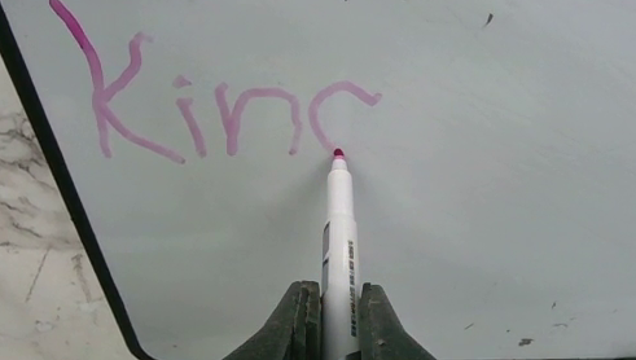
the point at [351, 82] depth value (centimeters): 18
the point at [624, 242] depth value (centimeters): 21
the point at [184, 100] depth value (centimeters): 18
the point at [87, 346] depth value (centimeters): 29
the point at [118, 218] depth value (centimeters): 22
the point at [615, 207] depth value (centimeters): 20
